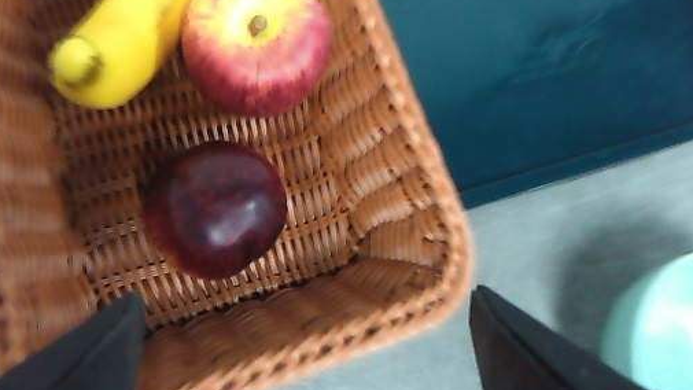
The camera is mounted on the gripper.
In this image, the closer of the plum and the red apple to the gripper's fingertips is the plum.
If the wicker basket at [409, 172] were picked up and set down at the red apple, it would have traveled across the image to the left.
Along the image's vertical axis, the wicker basket at [409, 172] is displaced from the red apple in this direction: down.
